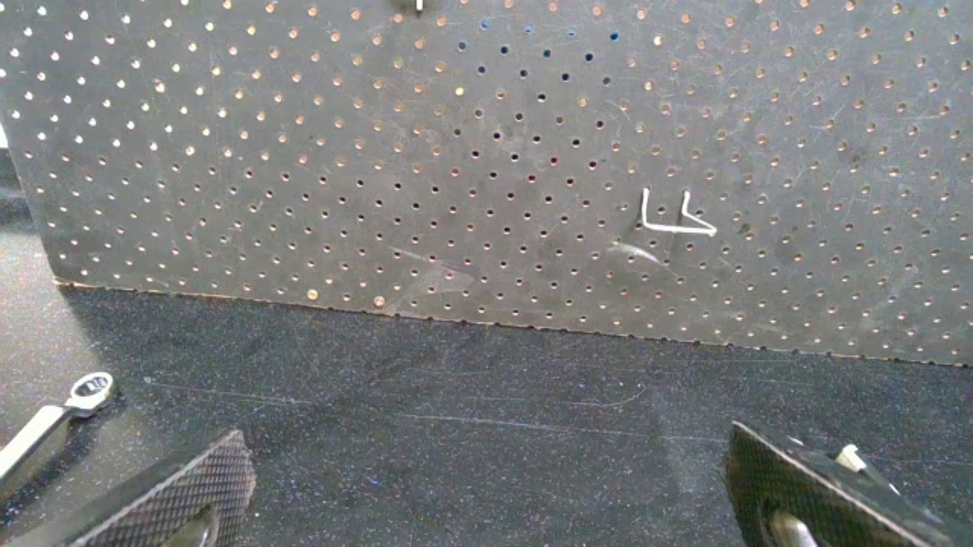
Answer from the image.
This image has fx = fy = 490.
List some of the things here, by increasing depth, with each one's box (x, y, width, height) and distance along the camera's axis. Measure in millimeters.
silver wrench: [0, 372, 114, 114]; 291 mm
gray pegboard: [0, 0, 973, 362]; 320 mm

